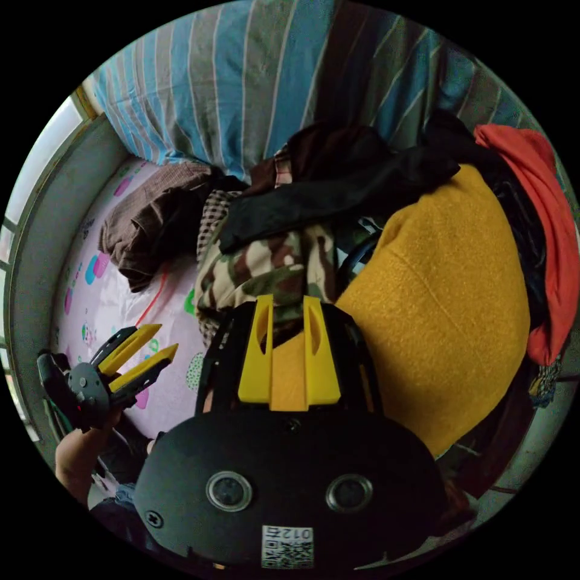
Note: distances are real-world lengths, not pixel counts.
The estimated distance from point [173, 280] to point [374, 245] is 16.5 inches.
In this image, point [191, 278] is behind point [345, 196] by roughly 5.9 inches.
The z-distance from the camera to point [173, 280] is 13.6 inches.
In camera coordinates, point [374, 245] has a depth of 7.2 inches.
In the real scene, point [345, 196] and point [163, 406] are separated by 23.1 inches, point to point.
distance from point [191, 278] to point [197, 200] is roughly 7.3 inches
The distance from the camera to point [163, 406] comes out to 11.6 inches.
